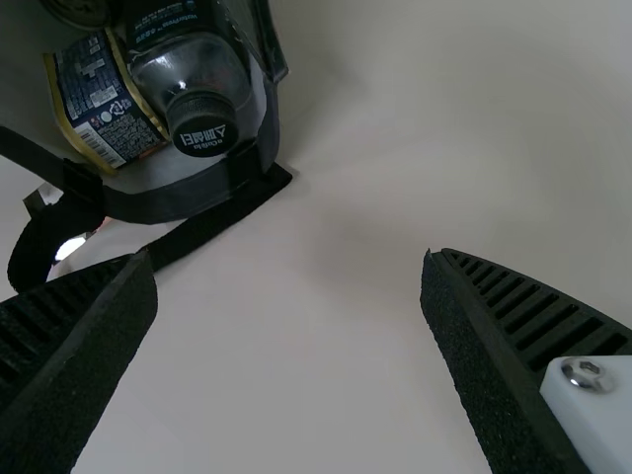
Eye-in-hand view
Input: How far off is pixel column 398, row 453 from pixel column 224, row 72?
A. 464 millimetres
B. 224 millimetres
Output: B
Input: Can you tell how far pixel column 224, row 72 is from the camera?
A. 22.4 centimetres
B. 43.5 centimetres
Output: A
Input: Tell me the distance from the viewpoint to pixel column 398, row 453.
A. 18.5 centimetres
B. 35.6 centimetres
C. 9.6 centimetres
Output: A
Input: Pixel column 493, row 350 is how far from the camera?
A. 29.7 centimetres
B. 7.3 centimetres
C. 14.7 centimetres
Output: B
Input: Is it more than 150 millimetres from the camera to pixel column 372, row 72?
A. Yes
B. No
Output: A
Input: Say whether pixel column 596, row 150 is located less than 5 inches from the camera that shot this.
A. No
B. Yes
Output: A
